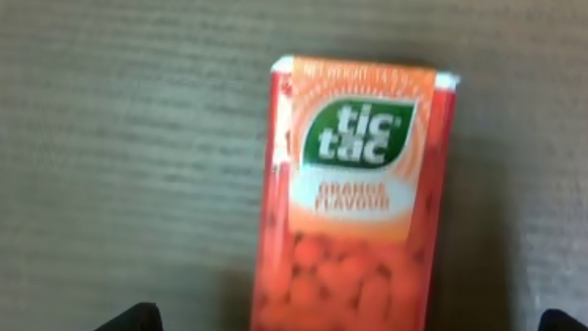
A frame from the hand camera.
the table at pixel 3,104 camera range	5.0 in
camera depth of the surface at 391,330	4.1 in
distance from the orange box at pixel 353,223 to the table at pixel 3,104	3.4 in
the surface at 399,2 / the surface at 391,330 distance	2.8 in
est. distance the surface at 40,301 to the surface at 565,2	5.6 in
range the surface at 210,32 to the surface at 109,223	2.0 in
